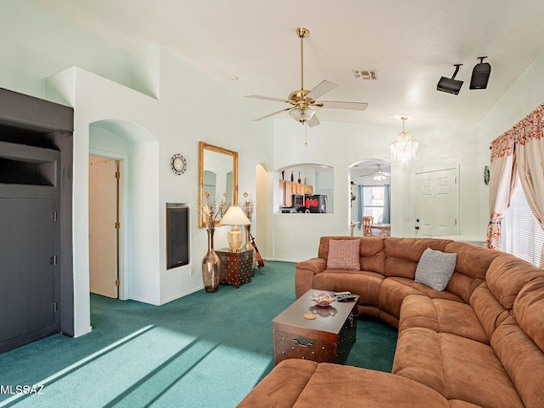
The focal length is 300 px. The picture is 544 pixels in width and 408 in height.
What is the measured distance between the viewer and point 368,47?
311 centimetres

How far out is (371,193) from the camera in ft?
39.4

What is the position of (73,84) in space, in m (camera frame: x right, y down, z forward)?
(-2.06, -1.23, 3.06)

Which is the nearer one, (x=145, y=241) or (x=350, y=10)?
(x=350, y=10)

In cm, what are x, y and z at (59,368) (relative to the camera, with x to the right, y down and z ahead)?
(-177, 137, 247)

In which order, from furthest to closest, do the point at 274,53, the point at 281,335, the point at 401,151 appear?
the point at 401,151 → the point at 274,53 → the point at 281,335

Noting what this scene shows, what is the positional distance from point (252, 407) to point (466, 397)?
3.36 feet

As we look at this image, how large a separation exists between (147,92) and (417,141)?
187 inches

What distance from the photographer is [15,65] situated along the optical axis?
10.1ft

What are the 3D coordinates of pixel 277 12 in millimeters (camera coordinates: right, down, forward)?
(53, -1786, 2796)

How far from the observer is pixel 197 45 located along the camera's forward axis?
3831mm

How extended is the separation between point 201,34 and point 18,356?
3.76m

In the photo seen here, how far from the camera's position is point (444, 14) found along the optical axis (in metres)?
2.47

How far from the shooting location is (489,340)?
2069 millimetres

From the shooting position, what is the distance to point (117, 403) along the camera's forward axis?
80.4 inches

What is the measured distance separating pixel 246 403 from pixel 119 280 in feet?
11.8

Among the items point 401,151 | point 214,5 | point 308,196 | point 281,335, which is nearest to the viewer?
point 281,335

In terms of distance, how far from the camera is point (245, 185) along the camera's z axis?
6.10m

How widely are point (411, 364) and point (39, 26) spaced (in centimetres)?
472

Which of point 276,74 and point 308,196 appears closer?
point 276,74

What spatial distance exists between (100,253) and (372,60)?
4519 mm

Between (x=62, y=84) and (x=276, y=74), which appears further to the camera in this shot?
(x=276, y=74)

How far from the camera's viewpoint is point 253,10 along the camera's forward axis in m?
2.83
